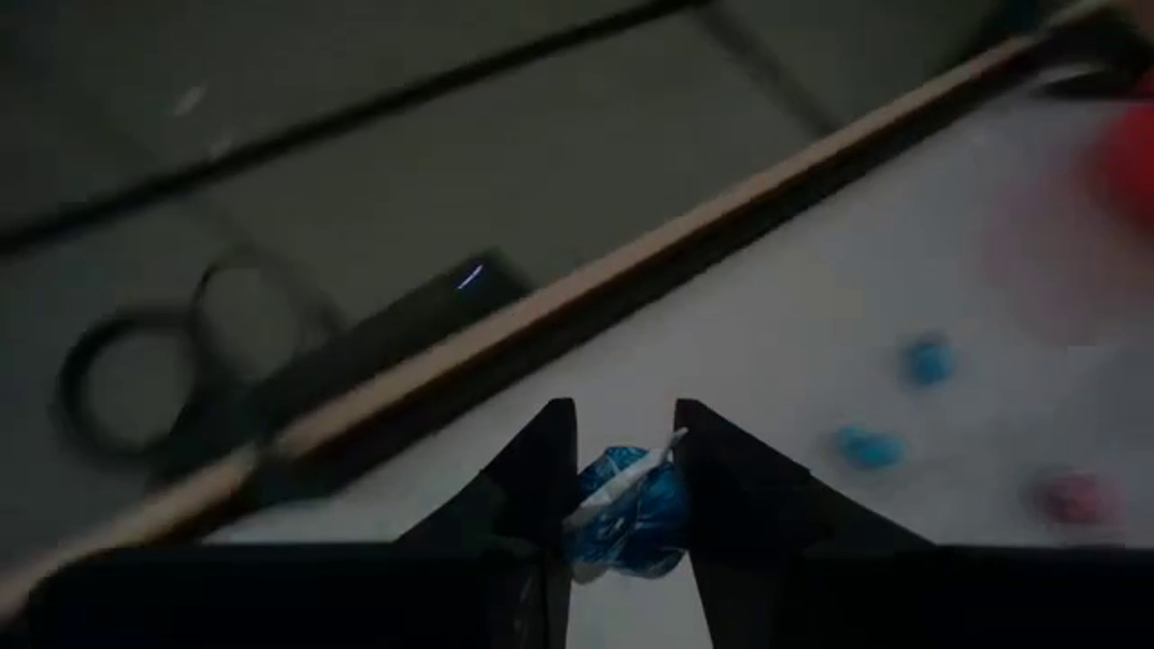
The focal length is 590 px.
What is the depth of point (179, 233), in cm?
125.7
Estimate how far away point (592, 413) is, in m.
0.325
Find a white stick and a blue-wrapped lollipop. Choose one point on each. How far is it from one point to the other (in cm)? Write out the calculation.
White stick: pixel (621, 478), depth ~ 8.8 cm
Blue-wrapped lollipop: pixel (628, 514), depth ~ 8.4 cm
Offset in the image plane ~ 0.4 cm
Depth offset = 8.8 - 8.4 = 0.4 cm
Distance = sqrt(offset in the image plane**2 + depth offset**2) = sqrt(0.4**2 + 0.4**2) = 0.6 cm
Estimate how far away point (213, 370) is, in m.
1.138
